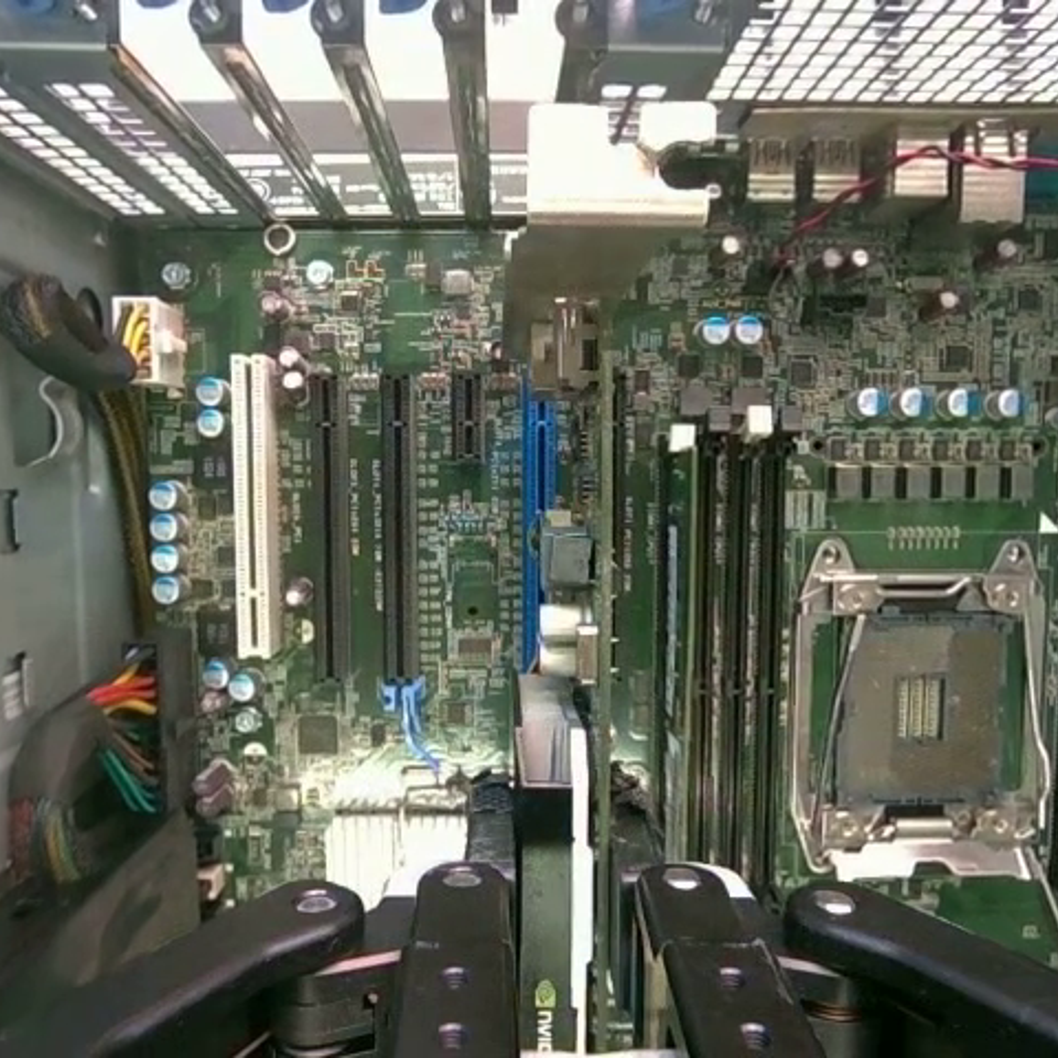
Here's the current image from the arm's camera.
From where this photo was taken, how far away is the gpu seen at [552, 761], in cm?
13.6 centimetres
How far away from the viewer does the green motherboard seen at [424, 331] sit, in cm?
25.3 centimetres
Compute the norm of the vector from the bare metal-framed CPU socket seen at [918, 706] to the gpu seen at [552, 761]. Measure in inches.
6.8 inches
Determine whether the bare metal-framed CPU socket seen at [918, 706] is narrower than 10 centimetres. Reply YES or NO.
YES
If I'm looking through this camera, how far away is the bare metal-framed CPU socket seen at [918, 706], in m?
0.262 metres
